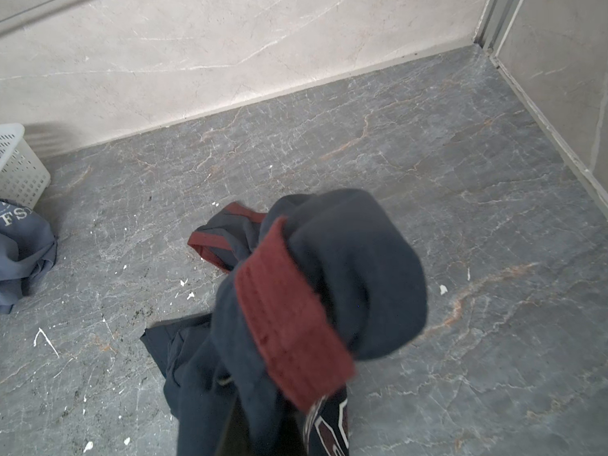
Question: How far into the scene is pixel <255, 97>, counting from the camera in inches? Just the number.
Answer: 21.6

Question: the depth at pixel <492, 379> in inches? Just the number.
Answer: 11.6

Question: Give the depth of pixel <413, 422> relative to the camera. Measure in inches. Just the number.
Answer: 11.1

